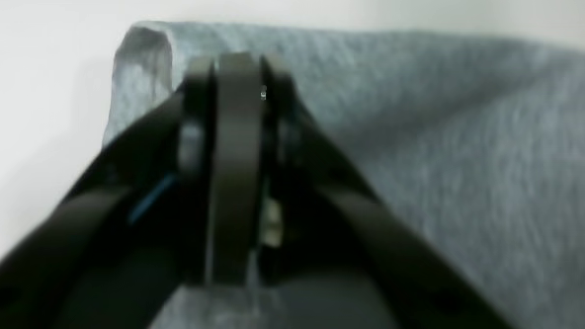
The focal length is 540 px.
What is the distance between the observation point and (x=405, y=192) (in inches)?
7.02

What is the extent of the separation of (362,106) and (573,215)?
0.080 metres

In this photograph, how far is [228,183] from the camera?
3.75 inches

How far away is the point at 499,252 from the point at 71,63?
156mm

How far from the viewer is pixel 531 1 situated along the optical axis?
0.224 metres

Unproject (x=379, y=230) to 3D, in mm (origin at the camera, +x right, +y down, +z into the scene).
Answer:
(12, 9, 78)

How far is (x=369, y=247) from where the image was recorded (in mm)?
74

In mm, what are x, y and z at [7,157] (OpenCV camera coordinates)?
(-94, -2, 169)

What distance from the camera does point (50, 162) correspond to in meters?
0.172

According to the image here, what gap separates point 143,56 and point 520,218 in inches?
5.37

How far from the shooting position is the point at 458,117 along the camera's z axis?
0.187 meters

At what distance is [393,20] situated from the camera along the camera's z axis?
208 mm

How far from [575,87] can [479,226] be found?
0.064 m

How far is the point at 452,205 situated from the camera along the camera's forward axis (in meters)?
0.182

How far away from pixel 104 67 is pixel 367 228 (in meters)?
0.134

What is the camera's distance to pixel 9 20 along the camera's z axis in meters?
0.174

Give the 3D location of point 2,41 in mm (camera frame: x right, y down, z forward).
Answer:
(-100, -42, 172)

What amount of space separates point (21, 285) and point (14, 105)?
12.9 centimetres
